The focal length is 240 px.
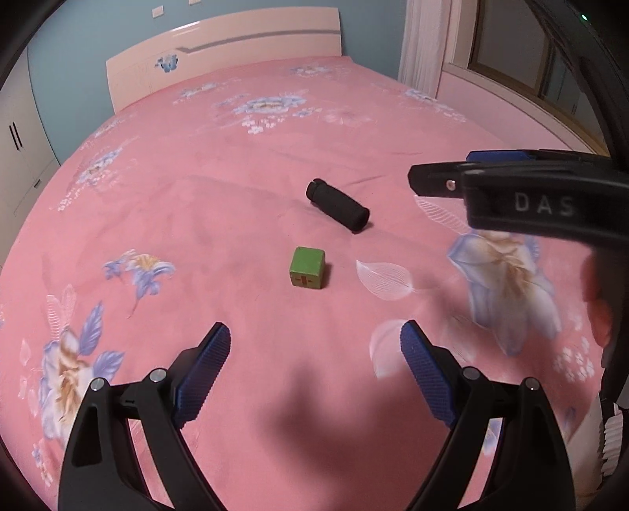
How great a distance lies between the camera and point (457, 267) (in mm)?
242

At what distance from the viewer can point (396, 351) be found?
194 millimetres

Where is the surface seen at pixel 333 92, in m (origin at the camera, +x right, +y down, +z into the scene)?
(0.056, -0.563, 0.661)

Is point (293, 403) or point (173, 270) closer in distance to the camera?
point (293, 403)

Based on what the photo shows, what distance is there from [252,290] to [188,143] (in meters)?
0.451

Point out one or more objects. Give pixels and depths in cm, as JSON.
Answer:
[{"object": "small green cube", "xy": [308, 268], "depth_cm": 22.3}, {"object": "bed", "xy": [197, 204], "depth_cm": 31.7}]

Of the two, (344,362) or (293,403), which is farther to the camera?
(344,362)

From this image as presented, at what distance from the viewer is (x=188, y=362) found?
0.076 meters

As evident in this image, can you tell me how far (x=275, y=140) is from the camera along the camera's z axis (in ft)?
1.406

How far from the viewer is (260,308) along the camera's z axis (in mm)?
225

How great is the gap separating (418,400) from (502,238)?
25.8 centimetres

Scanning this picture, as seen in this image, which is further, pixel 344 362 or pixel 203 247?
pixel 203 247

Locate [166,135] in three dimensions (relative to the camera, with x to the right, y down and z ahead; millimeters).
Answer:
(-428, -357, 518)

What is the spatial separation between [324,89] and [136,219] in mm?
743

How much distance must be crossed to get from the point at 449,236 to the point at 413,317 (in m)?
0.127

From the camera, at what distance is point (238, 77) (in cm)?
96.1

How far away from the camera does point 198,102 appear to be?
2.323 ft

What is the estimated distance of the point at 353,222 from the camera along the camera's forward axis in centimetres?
27.3
